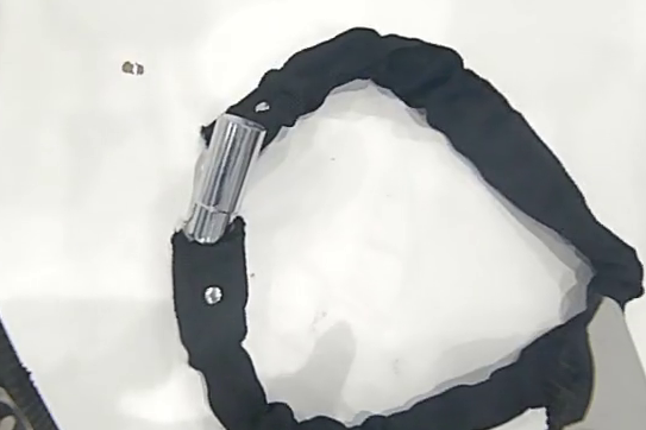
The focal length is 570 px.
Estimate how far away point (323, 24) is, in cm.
26.9
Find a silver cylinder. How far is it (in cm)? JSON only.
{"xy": [233, 141], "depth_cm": 21.1}
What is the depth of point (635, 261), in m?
0.260
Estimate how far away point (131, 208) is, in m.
0.239
